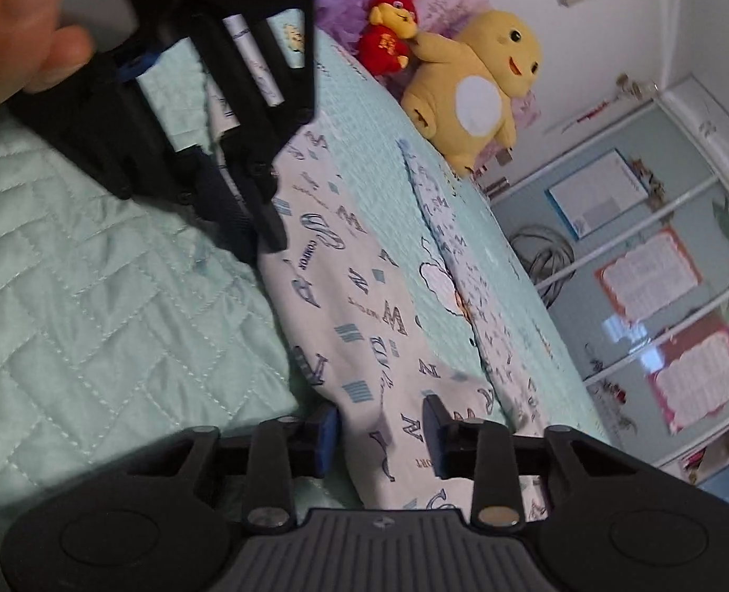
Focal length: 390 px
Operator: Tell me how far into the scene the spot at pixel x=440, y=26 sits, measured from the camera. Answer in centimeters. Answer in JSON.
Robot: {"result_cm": 107.7}
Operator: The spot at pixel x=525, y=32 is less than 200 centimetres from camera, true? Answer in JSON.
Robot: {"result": true}
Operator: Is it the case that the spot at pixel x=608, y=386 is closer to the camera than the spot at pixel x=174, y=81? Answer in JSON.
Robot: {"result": false}
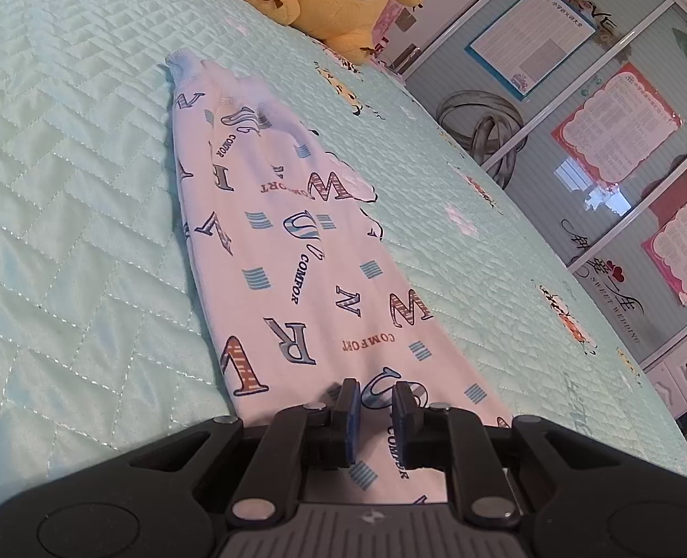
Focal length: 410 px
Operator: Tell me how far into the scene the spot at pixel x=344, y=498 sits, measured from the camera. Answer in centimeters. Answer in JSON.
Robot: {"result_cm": 11.0}
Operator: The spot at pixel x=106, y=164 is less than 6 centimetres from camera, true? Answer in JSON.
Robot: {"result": false}
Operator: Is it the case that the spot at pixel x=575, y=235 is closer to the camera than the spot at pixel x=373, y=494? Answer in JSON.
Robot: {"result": false}
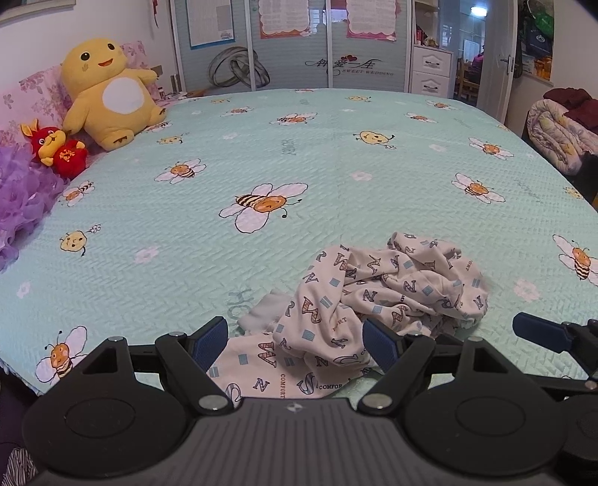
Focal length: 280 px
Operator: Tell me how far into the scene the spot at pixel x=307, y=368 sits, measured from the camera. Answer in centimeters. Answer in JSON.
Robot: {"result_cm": 29.0}
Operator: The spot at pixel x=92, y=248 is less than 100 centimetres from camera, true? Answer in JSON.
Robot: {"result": true}
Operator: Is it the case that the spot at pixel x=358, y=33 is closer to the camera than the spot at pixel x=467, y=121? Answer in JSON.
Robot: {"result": false}
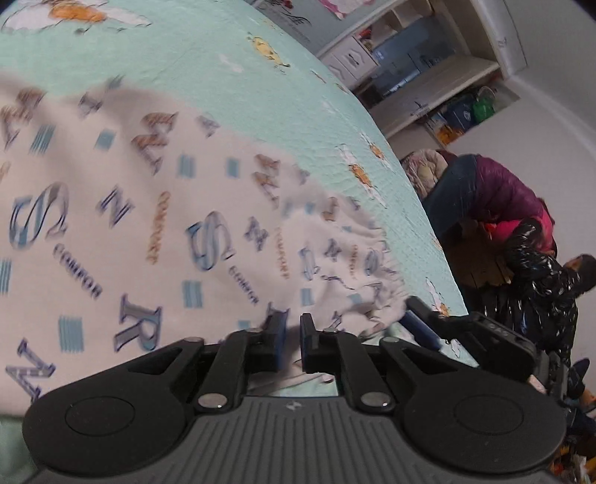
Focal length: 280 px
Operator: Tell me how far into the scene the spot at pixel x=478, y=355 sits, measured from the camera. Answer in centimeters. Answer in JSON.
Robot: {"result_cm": 19.7}
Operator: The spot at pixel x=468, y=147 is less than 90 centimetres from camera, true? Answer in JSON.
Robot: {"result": false}
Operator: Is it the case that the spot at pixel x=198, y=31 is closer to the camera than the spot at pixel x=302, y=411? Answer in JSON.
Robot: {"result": false}
